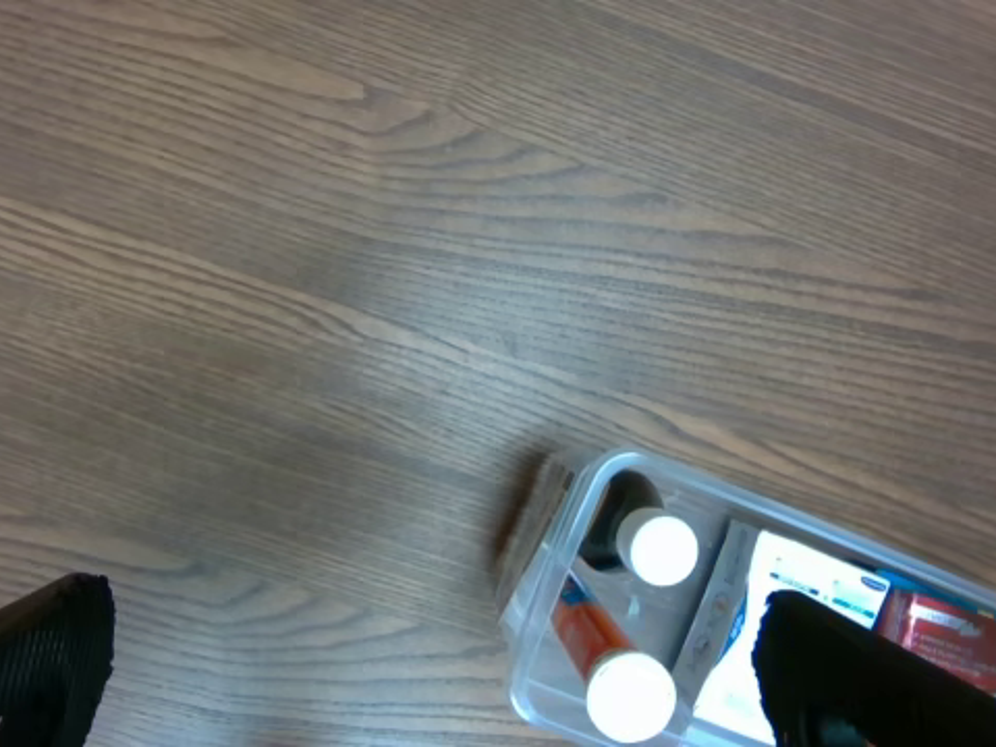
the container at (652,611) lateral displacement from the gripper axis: right: 131 millimeters
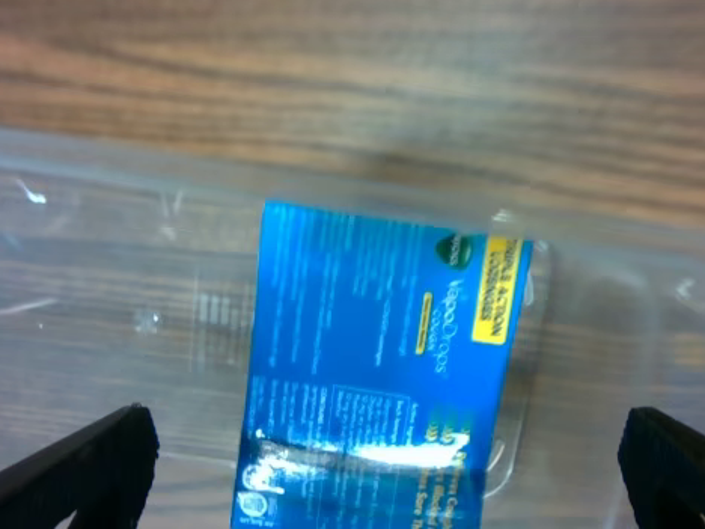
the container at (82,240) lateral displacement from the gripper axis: left: 114 millimeters
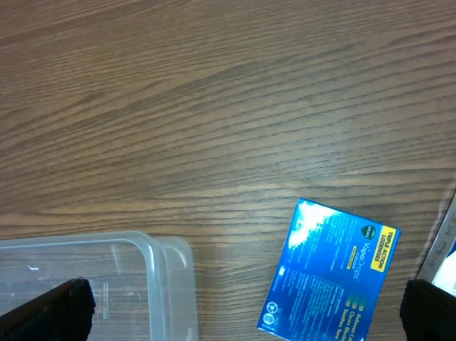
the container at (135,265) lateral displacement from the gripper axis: left: 106 millimeters
